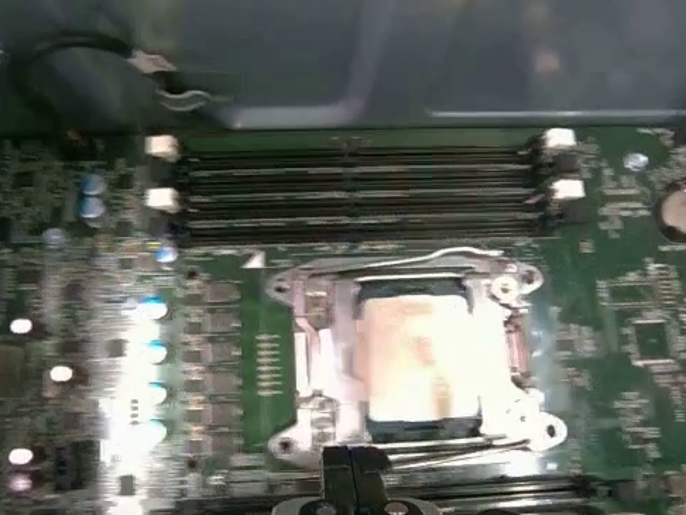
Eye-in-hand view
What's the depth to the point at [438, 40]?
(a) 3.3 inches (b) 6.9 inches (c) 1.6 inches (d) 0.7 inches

(b)

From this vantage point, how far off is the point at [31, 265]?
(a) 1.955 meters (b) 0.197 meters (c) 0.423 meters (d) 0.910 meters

(b)

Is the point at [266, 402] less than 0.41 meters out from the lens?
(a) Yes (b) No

(a)

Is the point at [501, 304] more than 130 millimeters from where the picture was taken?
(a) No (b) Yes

(b)

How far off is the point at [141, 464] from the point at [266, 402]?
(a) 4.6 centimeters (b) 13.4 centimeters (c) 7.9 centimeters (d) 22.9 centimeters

(a)

